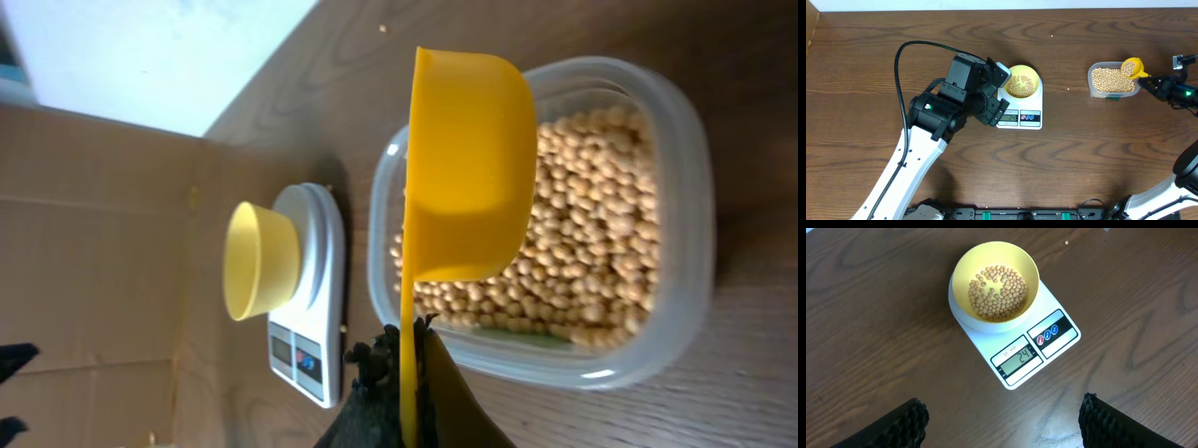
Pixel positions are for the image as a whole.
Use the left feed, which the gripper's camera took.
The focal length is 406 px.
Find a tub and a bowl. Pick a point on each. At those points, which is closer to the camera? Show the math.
Tub: pixel (586, 212), depth ≈ 17.0 cm
Bowl: pixel (260, 260), depth ≈ 36.1 cm
Depths: 17.0 < 36.1
Closer: tub
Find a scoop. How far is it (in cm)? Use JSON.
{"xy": [467, 162], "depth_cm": 10.0}
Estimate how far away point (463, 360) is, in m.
0.172
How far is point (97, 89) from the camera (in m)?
0.844
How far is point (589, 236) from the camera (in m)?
0.168
